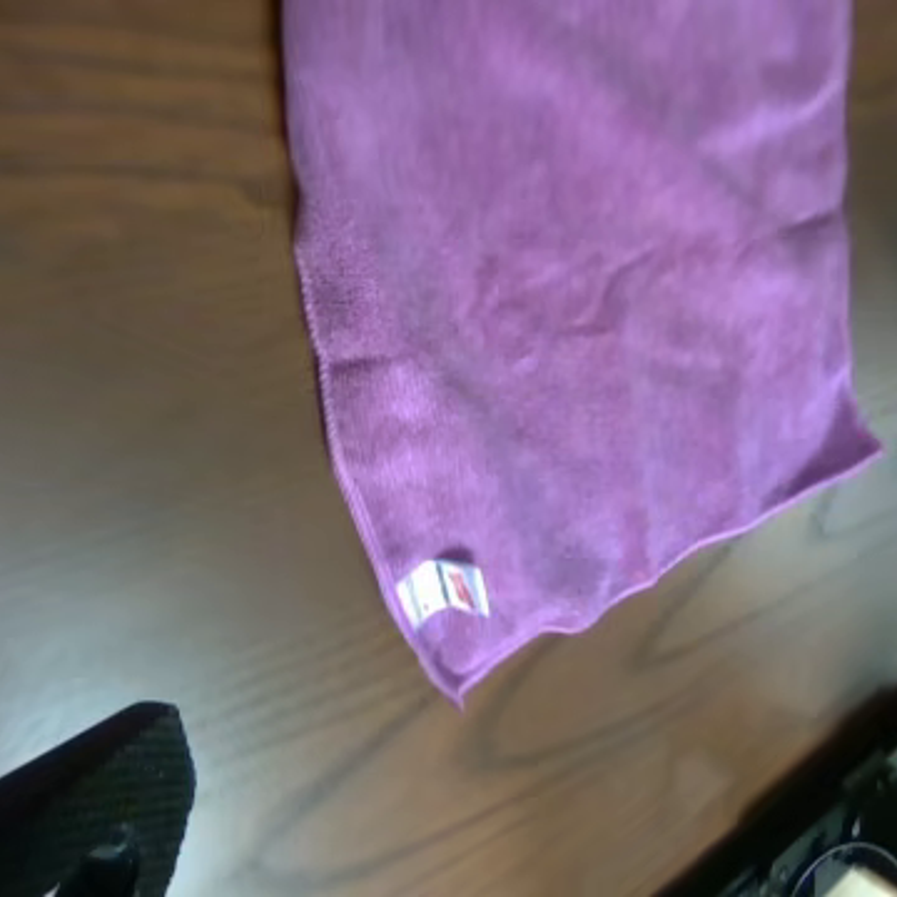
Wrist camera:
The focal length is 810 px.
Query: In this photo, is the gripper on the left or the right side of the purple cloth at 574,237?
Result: left
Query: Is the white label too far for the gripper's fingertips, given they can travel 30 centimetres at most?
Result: no
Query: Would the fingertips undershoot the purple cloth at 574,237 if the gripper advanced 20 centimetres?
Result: yes
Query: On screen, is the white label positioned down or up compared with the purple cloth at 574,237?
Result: down
